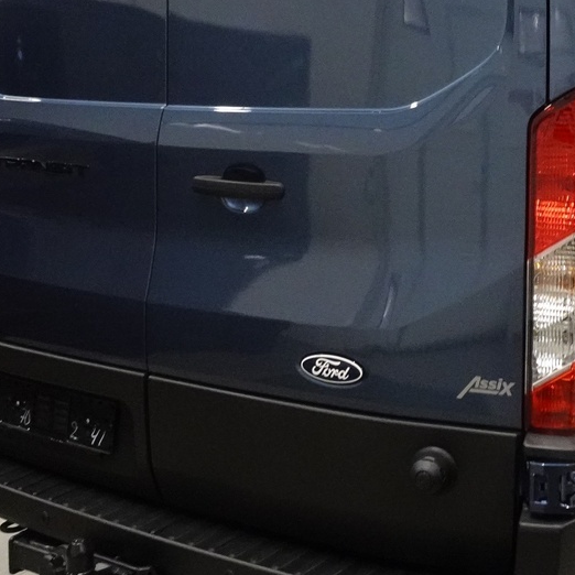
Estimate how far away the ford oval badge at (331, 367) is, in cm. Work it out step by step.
Edge pixels: (299, 364), (363, 374)
Real span ≈ 12.5 cm
Span in the image = √((363 − 299)² + (374 − 364)²) = 65 px
Focal length ≈ 1100 px
Depth = focal length × real span / span in the image = 1100 × 12.5 / 65 = 211.5 cm
